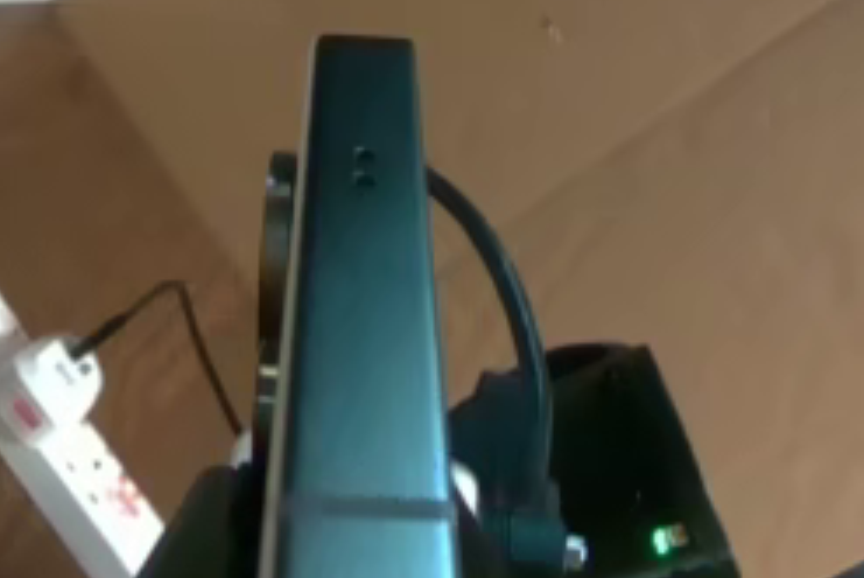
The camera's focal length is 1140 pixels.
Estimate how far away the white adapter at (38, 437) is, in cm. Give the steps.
Physical size ≈ 6.2 cm
Opposite edges: (4, 462), (95, 396)
Apparent size = sqrt((95 - 4)^2 + (462 - 396)^2) = 112 px
Distance = focal length * physical size / apparent size = 1140 * 6.2 / 112 = 63.1 cm
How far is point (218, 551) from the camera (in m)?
0.077
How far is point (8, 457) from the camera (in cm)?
63.6
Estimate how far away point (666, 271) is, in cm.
94.3
